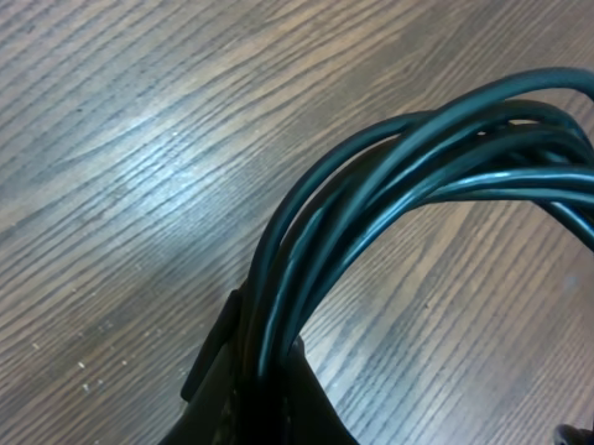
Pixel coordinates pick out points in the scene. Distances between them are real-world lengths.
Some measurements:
distance from pixel x=516, y=289 to pixel x=224, y=420 is roughly 0.265 metres
Comparing how far pixel x=76, y=282 and pixel x=535, y=94 are from the camera, the nearer is pixel x=76, y=282.
From the look of it, pixel x=316, y=362 is 0.226 metres from the camera.
Measured from the camera, the farther of pixel x=224, y=420 and pixel x=516, y=289 is pixel x=516, y=289.
The distance from the camera to pixel x=274, y=55 is 0.234 metres.
Relative to the camera, pixel x=354, y=412 sits at a depth of 0.231 metres.
The estimated distance from pixel x=535, y=94 to pixel x=354, y=412 is 0.250 metres.
